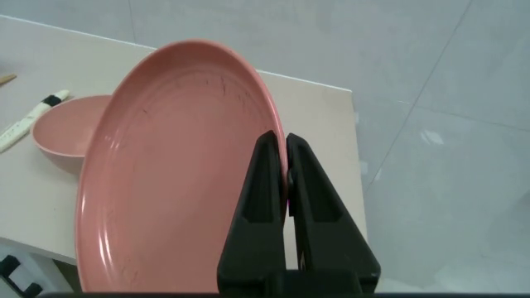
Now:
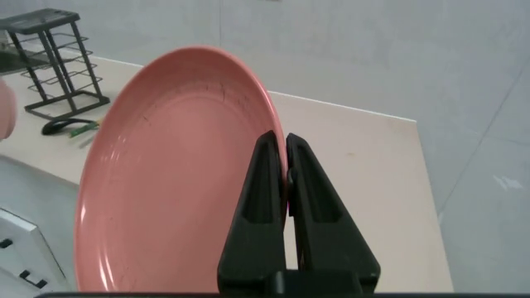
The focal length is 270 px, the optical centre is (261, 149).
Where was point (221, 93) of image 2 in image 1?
moved
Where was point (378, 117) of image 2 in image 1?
[312, 87]
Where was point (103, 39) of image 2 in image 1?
out of view
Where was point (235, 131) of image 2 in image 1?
moved
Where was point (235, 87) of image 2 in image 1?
moved
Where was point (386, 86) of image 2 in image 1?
[320, 52]
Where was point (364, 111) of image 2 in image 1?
[298, 80]
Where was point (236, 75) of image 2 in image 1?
moved
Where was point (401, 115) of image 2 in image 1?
[336, 84]
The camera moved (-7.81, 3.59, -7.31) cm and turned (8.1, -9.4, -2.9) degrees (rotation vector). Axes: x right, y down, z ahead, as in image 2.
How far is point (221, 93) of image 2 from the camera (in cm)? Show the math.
Match in image 1: it moved, so can't triangulate
Depth by eye ≈ 15.6 cm
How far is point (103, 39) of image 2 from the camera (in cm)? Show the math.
Match in image 1: out of view, so can't triangulate
Depth by eye ≈ 103.7 cm
